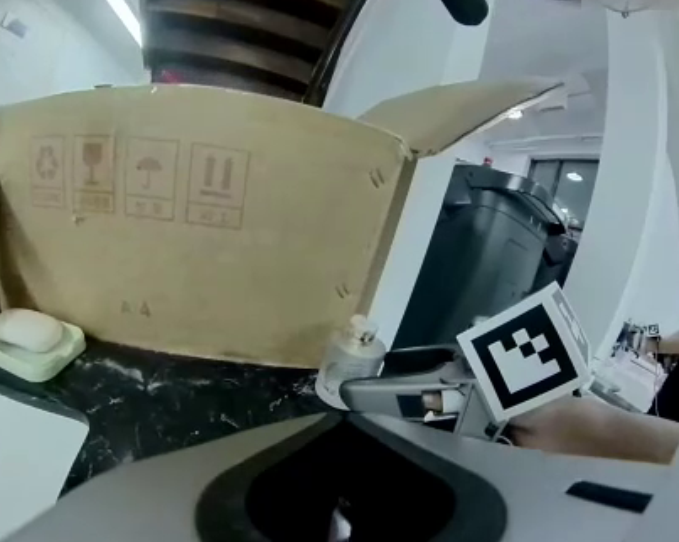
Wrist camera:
I'm trying to figure out if the bottle near x=358, y=350 or the point at x=528, y=140 is closer to the camera. Which? bottle near x=358, y=350
Is the point at x=187, y=320 farther from the camera than the point at x=551, y=108, or is it the other way around? point at x=551, y=108
What's the distance between the point at x=221, y=430 and the bottle near x=358, y=350 (centimetres)? Digits only. 15.1
How much more distant from the viewpoint is the point at x=497, y=175 than the point at x=221, y=430 (centimetres)? Digits only. 43.9
From where this photo was taken, how far away is the point at x=406, y=433 (centimetres)? Digits only. 8.4
What is the distance between the camera and the point at x=209, y=187 (centimetres)? Digits only. 20.6
Work out how far the point at x=187, y=320 is from the point at x=551, y=108. (Unit: centimetres) Digits only. 767.3
